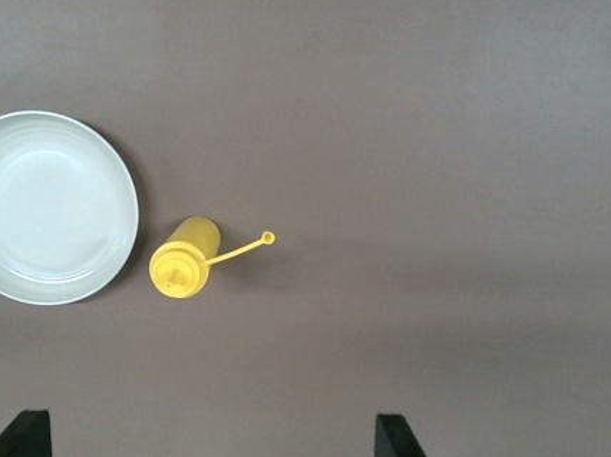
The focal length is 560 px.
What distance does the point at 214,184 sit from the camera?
0.567m

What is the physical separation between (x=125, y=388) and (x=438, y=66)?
0.476 metres

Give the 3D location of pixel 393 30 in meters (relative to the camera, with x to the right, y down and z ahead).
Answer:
(0.086, -0.195, 0.555)

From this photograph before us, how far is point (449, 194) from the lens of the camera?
59.0 centimetres

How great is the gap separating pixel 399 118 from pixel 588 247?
0.247 m

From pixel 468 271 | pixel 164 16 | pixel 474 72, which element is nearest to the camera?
pixel 164 16

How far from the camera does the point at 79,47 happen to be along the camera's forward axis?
0.530m

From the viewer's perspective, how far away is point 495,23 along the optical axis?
1.844ft

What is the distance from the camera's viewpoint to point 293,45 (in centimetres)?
54.9

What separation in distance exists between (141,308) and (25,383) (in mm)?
160

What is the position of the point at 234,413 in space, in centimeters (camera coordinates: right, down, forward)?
(-8.0, 20.7, 61.7)

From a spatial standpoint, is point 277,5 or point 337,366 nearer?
point 277,5

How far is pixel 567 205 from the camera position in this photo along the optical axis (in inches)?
23.76

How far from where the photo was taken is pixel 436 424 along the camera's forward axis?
0.639m

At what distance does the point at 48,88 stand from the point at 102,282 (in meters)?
0.204

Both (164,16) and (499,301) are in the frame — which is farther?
(499,301)

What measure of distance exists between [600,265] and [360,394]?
0.956ft

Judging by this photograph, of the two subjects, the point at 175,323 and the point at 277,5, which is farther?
the point at 175,323

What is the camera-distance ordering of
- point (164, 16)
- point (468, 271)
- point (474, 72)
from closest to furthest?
point (164, 16), point (474, 72), point (468, 271)

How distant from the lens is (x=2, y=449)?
0.396 ft

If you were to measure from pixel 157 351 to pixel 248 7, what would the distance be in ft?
1.220

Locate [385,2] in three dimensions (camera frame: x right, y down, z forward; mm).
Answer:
(77, -221, 549)

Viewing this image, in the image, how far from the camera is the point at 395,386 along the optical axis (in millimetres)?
626
